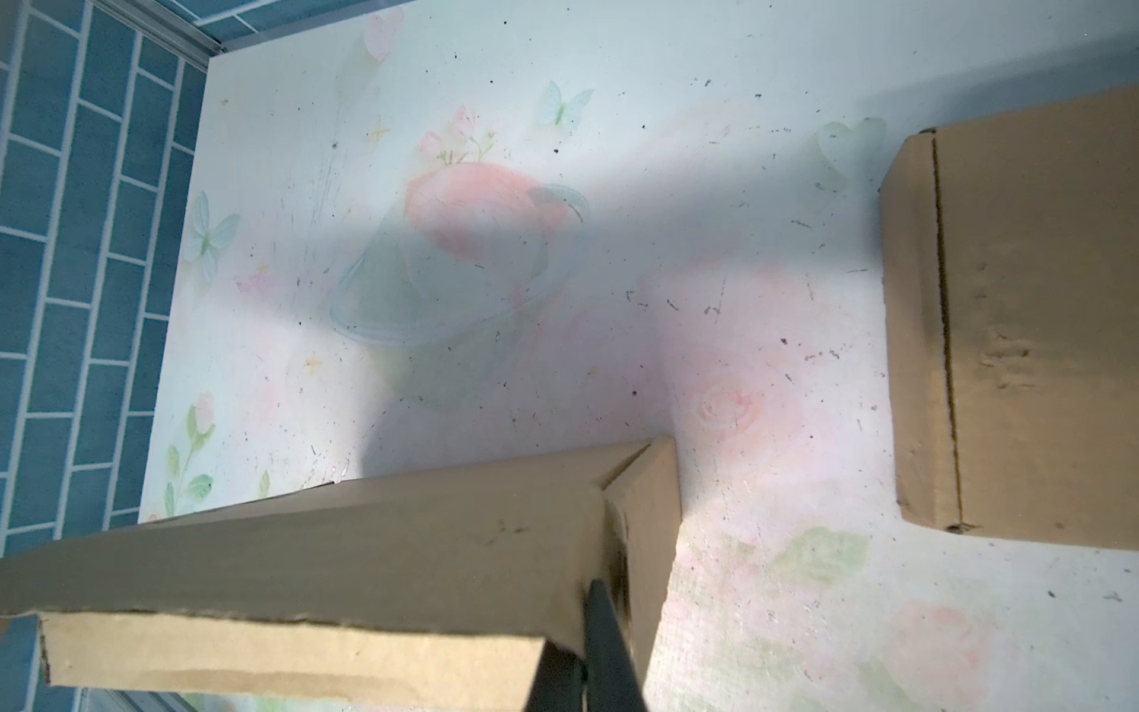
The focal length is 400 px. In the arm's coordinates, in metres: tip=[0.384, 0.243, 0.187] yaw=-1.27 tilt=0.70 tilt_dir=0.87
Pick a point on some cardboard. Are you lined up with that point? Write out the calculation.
Cardboard: at (1010, 194)
Going straight down, the gripper lands at: (689, 485)
Gap right in the picture ≈ 0.139 m
Gap up in the picture ≈ 0.124 m
Picture right, in the arm's axes = (cos(yaw), sin(yaw)) = (cos(-1.27), sin(-1.27)) = (0.296, -0.955)
Picture up, in the arm's axes = (-sin(yaw), cos(yaw)) = (0.955, 0.296)
Move = gap right · picture right + gap up · picture up = 0.139 · (0.296, -0.955) + 0.124 · (0.955, 0.296) = (0.160, -0.096) m
Goal = tip + move = (0.384, 0.243) + (0.160, -0.096) = (0.544, 0.147) m
Distance to move = √(0.160² + (-0.096)²) = 0.187 m
Lined up (within 0.02 m)? 0.187 ≥ 0.02, so no
